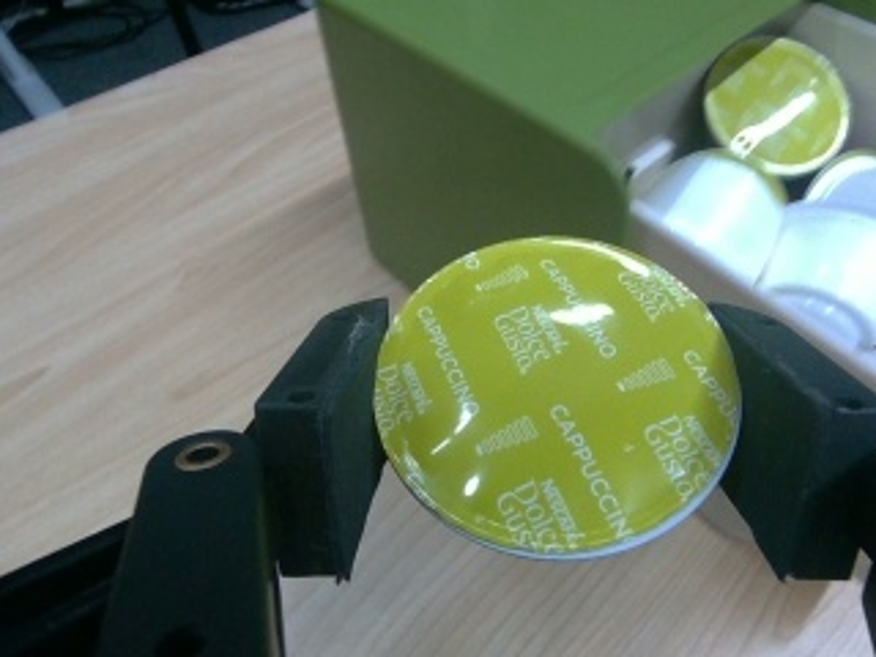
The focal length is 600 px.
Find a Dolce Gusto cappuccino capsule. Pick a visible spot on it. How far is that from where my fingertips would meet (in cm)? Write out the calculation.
Where the fingertips would meet: pixel (540, 368), depth: about 11.4 cm
Dolce Gusto cappuccino capsule: pixel (557, 398), depth: about 7.6 cm
Forward = object depth - fingertip depth = 7.6 - 11.4 = -3.8 cm
Right of the fingertips: about -0.1 cm
Down from the fingertips: about 0.1 cm
Straight-line distance = sqrt(forward^2 + right^2 + down^2) = sqrt((-3.8)^2 + (-0.1)^2 + 0.1^2) = 3.8 cm
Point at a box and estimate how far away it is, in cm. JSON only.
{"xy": [507, 99], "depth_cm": 15.4}
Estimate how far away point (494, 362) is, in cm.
7.9
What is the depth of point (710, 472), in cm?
7.3
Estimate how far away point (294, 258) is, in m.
0.30
